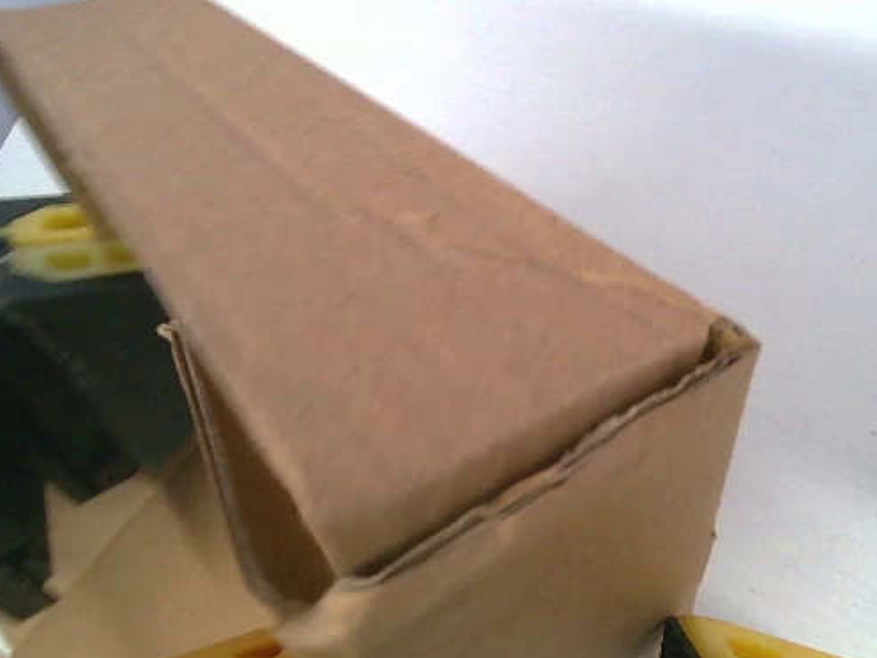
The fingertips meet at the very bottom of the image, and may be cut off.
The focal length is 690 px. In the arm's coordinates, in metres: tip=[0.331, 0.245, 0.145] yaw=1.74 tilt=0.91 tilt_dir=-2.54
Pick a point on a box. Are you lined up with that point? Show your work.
Box: pixel (467, 421)
Where the gripper would land if lowered straight down: (507, 656)
Error right in the image ≈ 0.018 m, after correcting for the viewing angle (in raw pixels, the point is left of the landing spot)
Error up in the image ≈ 0.020 m
Image right, in the arm's axes = (cos(yaw), sin(yaw)) = (cos(1.74), sin(1.74)) = (-0.168, 0.986)
Image up, in the arm's axes = (-sin(yaw), cos(yaw)) = (-0.986, -0.168)
Move = error right × image right + error up × image up = 0.018 × (-0.168, 0.986) + 0.020 × (-0.986, -0.168) = (-0.023, 0.014) m
Target = tip + move = (0.331, 0.245) + (-0.023, 0.014) = (0.308, 0.259) m
Length of the move = √((-0.023)² + 0.014²) = 0.027 m
Lined up (within 0.02 m)? 0.027 ≥ 0.02, so no
